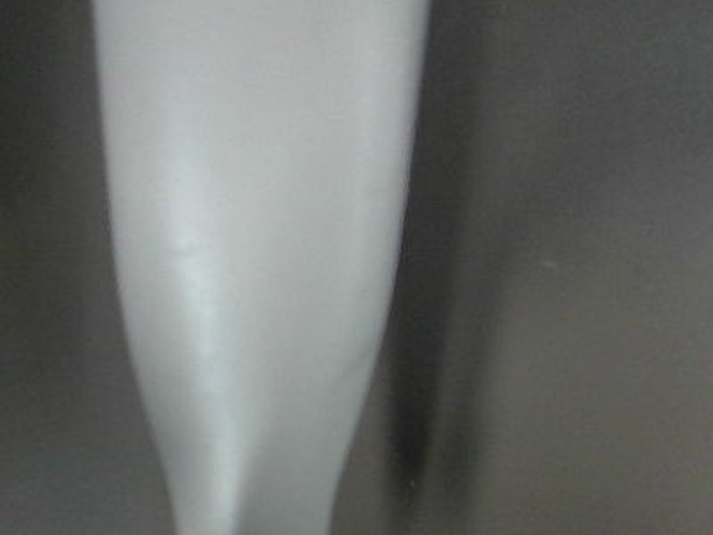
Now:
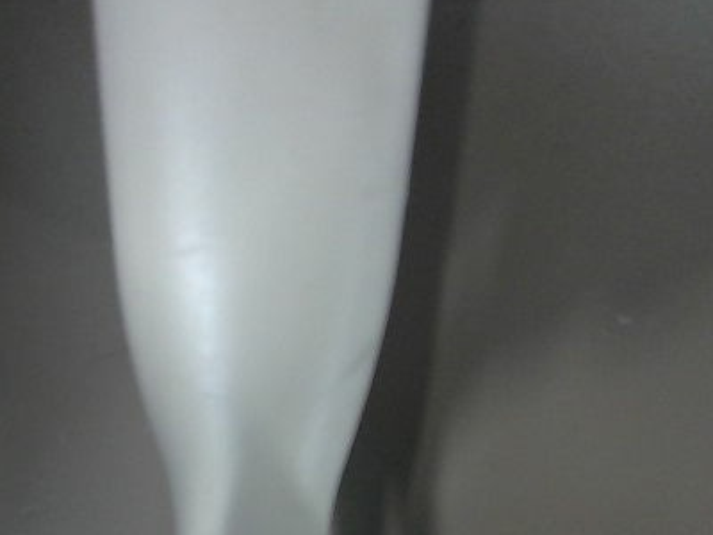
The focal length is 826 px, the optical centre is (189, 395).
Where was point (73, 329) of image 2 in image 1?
[75, 264]
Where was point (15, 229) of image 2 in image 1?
[26, 177]
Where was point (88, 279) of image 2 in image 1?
[88, 221]
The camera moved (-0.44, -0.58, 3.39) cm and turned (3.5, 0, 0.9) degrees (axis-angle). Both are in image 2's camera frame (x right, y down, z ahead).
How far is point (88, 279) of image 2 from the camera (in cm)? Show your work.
In image 1: (88, 221)
Lens distortion: small
Corrected for the turn = (88, 221) rotated by (-3.5, 0, -0.9) degrees = (87, 275)
Parallax in y = 275 - 279 = -4 px, too small to triangulate
Depth ~ 18.5 cm
